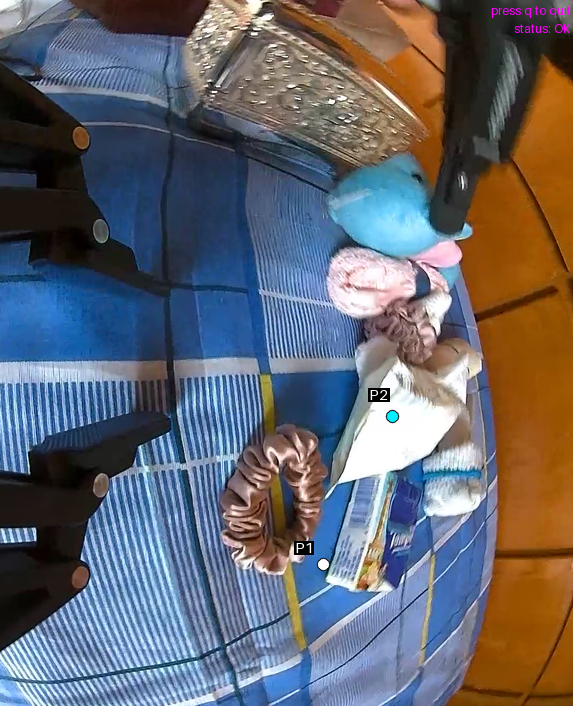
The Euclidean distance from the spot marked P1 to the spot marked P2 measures 94 mm.
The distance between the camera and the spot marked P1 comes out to 153 mm.
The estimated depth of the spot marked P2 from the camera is 144 mm.
